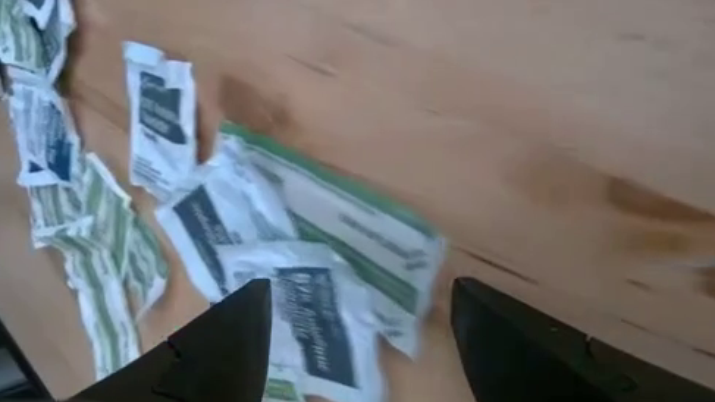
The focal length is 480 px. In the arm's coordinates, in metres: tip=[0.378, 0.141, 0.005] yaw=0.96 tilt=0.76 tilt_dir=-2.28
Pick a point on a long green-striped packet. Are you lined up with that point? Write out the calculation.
Long green-striped packet: at (392, 245)
Going straight down, the gripper lands at: (398, 279)
Error right in the picture ≈ -0.003 m
Error up in the picture ≈ 0.008 m
Picture right, in the arm's axes = (cos(yaw), sin(yaw)) = (cos(0.96), sin(0.96)) = (0.574, 0.819)
Picture up, in the arm's axes = (-sin(yaw), cos(yaw)) = (-0.819, 0.574)
Move = error right × picture right + error up × picture up = -0.003 × (0.574, 0.819) + 0.008 × (-0.819, 0.574) = (-0.008, 0.002) m
New position = tip + move = (0.378, 0.141) + (-0.008, 0.002) = (0.370, 0.143) m
Length of the move = √((-0.008)² + 0.002²) = 0.008 m
Lined up (within 0.02 m)? 0.008 < 0.02, so yes
